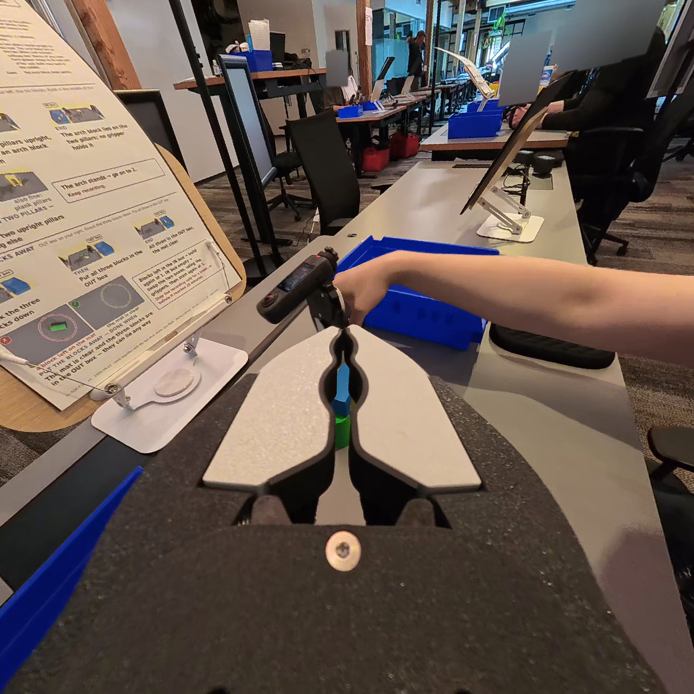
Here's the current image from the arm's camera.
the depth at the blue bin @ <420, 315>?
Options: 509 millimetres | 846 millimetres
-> 509 millimetres
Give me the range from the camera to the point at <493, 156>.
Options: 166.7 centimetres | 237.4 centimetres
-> 166.7 centimetres
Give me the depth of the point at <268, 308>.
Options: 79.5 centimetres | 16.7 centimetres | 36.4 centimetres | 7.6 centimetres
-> 36.4 centimetres
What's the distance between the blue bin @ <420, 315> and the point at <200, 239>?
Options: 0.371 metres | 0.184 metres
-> 0.371 metres
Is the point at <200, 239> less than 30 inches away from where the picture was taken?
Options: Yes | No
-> Yes
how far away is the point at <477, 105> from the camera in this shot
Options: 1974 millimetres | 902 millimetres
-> 1974 millimetres
